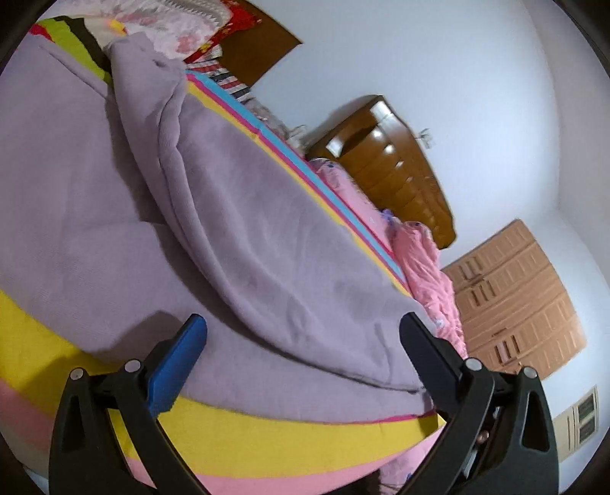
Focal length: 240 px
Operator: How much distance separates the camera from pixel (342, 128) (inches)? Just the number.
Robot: 56.0
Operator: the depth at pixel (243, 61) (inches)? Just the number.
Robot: 42.5
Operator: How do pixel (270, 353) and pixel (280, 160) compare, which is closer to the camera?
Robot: pixel (270, 353)
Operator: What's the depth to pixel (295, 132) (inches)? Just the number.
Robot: 52.7
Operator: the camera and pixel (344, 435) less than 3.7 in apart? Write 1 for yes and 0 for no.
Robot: 0
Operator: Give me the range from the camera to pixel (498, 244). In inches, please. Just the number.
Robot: 90.8
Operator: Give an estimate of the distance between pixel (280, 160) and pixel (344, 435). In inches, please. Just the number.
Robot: 16.5
